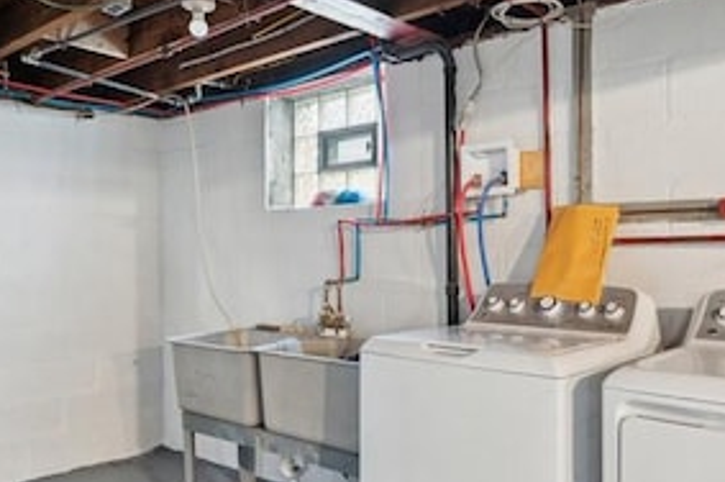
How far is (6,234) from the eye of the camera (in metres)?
3.68

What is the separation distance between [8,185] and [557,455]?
3212 millimetres

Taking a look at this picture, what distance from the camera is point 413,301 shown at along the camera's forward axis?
9.70ft

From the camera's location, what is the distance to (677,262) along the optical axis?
2.18m

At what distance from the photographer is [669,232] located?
2205 millimetres

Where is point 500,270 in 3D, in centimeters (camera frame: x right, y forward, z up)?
(53, 262, -12)

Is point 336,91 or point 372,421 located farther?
point 336,91

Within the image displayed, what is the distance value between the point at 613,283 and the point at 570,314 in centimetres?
30

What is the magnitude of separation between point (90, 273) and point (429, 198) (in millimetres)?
2165

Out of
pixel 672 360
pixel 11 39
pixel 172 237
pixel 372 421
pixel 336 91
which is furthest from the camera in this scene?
pixel 172 237

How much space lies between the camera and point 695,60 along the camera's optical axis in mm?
2185

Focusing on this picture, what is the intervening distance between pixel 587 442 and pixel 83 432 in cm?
312

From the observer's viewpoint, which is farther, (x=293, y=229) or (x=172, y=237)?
(x=172, y=237)

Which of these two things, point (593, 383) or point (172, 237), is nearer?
point (593, 383)

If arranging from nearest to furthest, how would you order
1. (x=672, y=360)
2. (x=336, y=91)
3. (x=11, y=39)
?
(x=672, y=360) → (x=11, y=39) → (x=336, y=91)

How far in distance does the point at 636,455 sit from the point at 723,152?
1.09 metres

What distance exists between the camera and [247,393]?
2800mm

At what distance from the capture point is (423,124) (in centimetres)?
293

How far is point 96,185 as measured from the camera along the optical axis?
4.03 metres

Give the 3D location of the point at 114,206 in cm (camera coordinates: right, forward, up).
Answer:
(-144, 410, 19)

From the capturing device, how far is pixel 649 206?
7.36 feet

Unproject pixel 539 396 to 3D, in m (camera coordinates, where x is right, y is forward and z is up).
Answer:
(0.43, 1.64, -0.38)

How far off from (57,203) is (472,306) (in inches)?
96.9
